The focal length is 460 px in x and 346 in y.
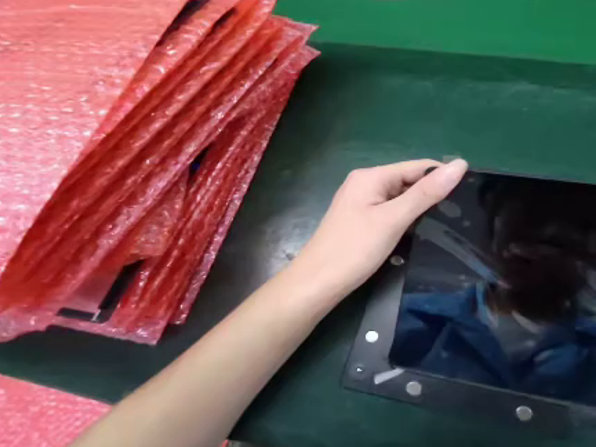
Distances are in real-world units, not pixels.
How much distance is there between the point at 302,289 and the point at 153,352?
0.149 metres

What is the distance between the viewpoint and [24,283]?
27.7cm

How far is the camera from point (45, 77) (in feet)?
0.896

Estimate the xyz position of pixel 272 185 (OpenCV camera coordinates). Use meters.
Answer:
(-0.018, -0.039, 0.364)

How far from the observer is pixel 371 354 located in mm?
288

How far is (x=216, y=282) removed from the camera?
35.7 centimetres

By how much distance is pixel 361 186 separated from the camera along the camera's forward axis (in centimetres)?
24.9

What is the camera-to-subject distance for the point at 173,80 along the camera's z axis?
0.279m

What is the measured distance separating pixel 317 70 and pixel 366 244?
24.1 centimetres

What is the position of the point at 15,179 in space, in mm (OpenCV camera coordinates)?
(-127, -30, 247)

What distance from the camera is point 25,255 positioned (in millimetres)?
267

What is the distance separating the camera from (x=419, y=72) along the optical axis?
0.359m

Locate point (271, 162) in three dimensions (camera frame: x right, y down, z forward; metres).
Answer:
(-0.020, -0.064, 0.374)

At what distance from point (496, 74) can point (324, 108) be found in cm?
15.2

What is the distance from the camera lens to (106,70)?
265mm
